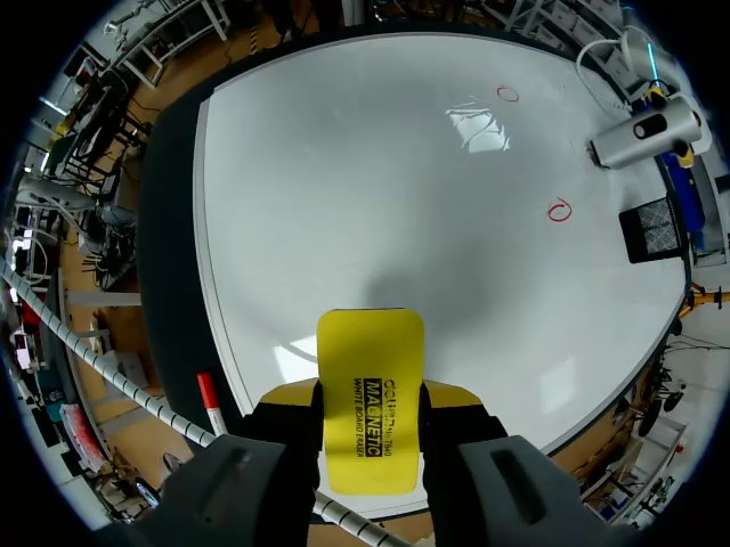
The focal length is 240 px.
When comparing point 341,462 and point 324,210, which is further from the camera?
point 324,210

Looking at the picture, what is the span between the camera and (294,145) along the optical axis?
0.20 metres

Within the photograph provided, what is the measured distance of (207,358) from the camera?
0.19m

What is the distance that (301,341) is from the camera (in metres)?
0.18

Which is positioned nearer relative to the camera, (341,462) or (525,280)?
(341,462)

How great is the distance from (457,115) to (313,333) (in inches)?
9.88

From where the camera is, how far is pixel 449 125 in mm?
193

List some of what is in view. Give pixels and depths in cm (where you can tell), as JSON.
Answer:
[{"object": "eraser", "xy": [367, 389], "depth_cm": 9.4}, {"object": "probe", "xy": [645, 136]}]

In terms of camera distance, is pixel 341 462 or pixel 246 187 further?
pixel 246 187

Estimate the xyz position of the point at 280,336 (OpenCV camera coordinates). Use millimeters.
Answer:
(-75, 48, 185)

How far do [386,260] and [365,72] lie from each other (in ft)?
0.74

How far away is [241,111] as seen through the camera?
20.3cm

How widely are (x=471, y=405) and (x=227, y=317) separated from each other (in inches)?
7.90

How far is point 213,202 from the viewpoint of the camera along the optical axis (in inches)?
7.66

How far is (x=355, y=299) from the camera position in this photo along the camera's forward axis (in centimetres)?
18.5

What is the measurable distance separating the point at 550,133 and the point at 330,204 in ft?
0.91

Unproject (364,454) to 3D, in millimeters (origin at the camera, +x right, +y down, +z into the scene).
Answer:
(-3, 81, 90)

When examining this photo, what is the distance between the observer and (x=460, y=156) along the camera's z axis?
190 mm
